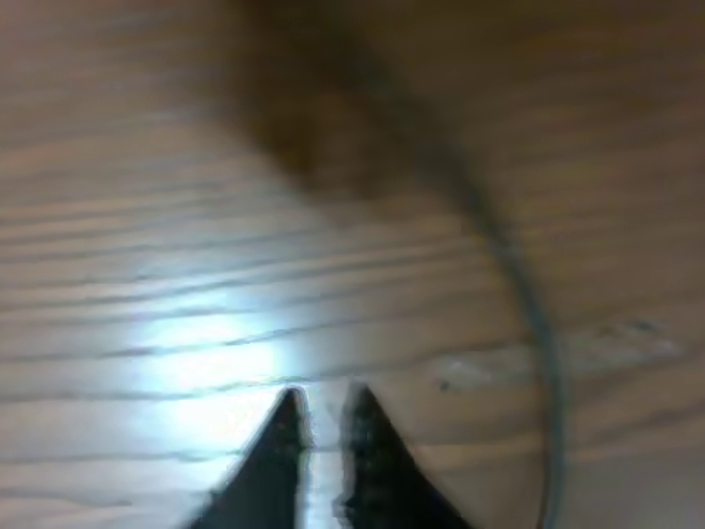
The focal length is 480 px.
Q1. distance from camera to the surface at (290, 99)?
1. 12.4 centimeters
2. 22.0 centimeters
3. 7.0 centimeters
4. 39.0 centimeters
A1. 1.

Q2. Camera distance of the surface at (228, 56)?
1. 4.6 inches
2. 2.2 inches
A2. 1.

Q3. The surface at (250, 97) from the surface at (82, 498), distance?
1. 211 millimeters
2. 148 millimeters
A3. 2.

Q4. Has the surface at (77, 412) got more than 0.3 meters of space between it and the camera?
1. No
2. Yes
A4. 1.

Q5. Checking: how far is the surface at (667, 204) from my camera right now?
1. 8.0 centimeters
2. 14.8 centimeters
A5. 2.

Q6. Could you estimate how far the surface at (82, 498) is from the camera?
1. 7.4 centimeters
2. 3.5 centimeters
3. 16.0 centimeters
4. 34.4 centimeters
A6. 3.

